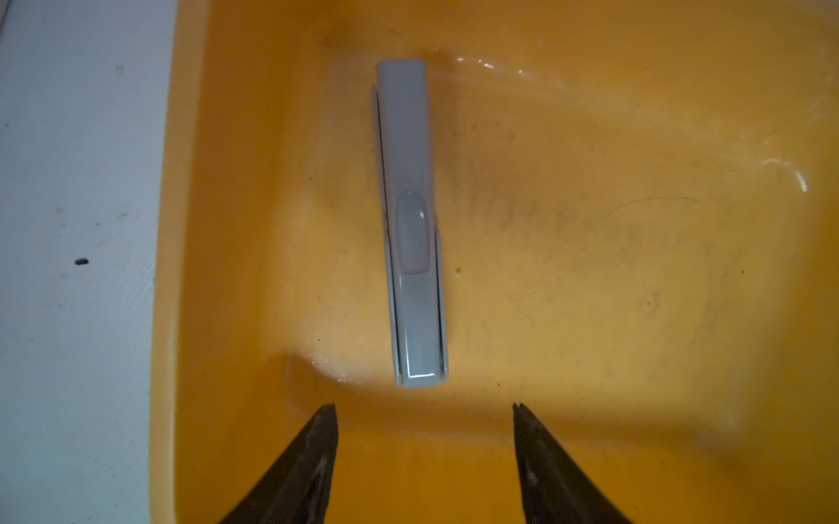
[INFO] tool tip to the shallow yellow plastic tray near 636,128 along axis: 12.6 cm
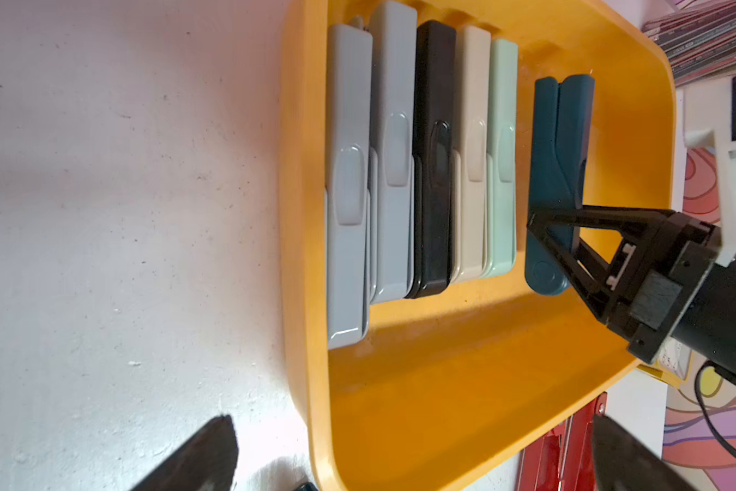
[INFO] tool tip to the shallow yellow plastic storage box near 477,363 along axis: 13.5 cm
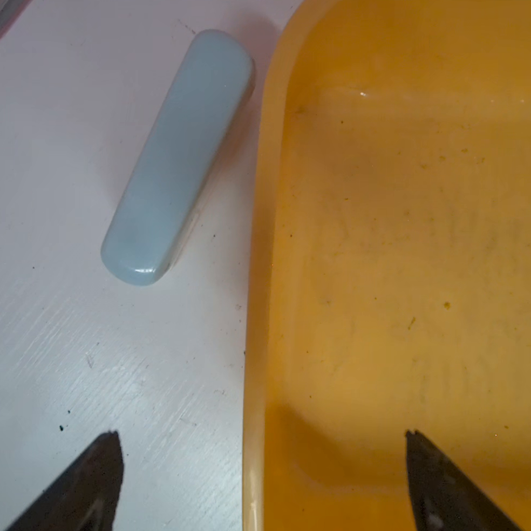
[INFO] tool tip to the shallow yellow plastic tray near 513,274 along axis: 11.2 cm
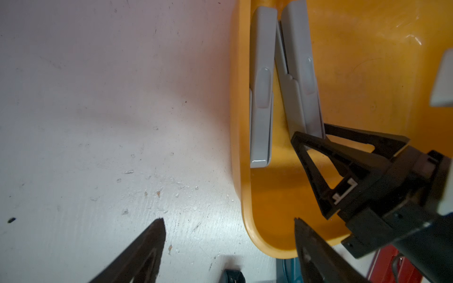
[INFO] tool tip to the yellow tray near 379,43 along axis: 20.4 cm
